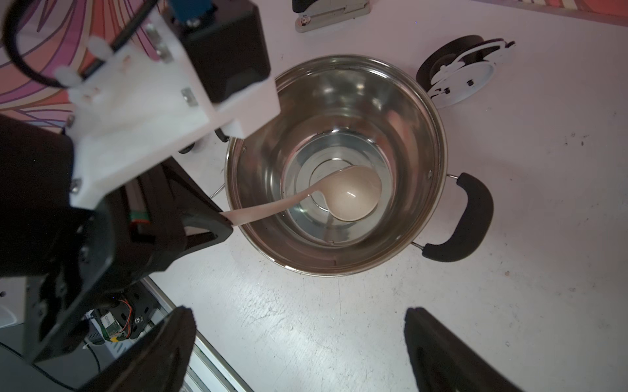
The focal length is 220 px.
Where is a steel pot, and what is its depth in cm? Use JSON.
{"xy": [358, 115], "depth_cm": 34.1}
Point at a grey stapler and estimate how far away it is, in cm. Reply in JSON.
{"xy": [319, 12], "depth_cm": 43.8}
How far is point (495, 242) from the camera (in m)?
0.295
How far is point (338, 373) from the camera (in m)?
0.306
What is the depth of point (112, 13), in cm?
48.2
